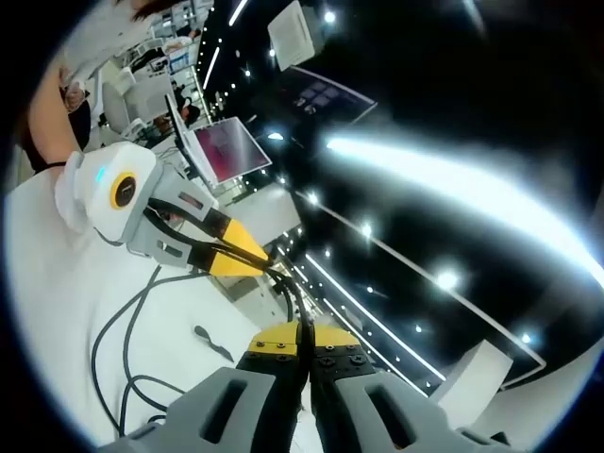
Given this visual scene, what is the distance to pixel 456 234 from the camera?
6.789 ft

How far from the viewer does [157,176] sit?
127 millimetres

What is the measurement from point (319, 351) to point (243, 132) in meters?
0.901

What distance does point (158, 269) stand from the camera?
30.3 cm

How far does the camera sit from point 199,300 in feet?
1.415

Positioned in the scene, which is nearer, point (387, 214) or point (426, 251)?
point (426, 251)

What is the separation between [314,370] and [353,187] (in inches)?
137.67

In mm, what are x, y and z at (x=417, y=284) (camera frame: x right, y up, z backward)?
(1834, -1021, -3098)

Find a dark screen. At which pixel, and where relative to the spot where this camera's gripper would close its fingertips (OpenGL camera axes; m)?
(321, 94), offset (0.019, 0.618, -0.588)

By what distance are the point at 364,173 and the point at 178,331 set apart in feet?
10.305

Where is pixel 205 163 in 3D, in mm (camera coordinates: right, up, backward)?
(-406, 236, -638)

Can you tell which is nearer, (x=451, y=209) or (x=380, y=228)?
(x=451, y=209)

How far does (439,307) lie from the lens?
2.787 meters

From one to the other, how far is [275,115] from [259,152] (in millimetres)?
212

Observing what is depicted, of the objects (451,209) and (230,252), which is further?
(451,209)

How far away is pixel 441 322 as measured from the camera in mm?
2833

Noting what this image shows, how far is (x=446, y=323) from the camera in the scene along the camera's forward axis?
2705mm

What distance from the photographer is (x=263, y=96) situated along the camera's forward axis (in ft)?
2.759
